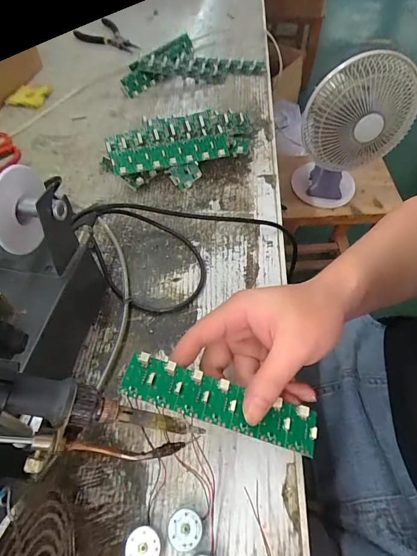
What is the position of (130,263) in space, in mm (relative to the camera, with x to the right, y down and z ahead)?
(-83, -15, 372)

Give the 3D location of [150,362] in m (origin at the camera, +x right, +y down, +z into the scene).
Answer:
(-0.041, 0.060, 0.250)

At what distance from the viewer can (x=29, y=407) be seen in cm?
16.3

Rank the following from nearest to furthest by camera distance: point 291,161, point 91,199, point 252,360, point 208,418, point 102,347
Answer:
point 208,418 < point 252,360 < point 102,347 < point 91,199 < point 291,161

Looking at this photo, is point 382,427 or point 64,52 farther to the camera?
point 64,52

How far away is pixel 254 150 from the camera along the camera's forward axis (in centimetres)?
45.8

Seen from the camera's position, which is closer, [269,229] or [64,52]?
[269,229]

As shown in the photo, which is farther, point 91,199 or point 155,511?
point 91,199

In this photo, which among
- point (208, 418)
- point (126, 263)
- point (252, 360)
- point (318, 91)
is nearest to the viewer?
point (208, 418)

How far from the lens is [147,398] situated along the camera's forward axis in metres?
0.238

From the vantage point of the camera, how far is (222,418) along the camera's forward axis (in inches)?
9.41

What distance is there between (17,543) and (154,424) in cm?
8.0

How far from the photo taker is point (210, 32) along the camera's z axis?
579 millimetres

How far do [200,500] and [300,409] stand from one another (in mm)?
98

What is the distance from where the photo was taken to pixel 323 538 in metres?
0.342

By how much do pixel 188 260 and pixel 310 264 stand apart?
0.754 meters

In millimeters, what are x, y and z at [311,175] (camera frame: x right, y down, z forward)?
(243, -242, 832)

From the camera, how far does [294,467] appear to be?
0.261 m

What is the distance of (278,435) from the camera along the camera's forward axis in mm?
240

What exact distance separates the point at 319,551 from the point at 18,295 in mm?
356

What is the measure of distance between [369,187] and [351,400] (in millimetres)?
639

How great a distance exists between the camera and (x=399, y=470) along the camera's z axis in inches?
13.96

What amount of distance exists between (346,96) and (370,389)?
512 millimetres
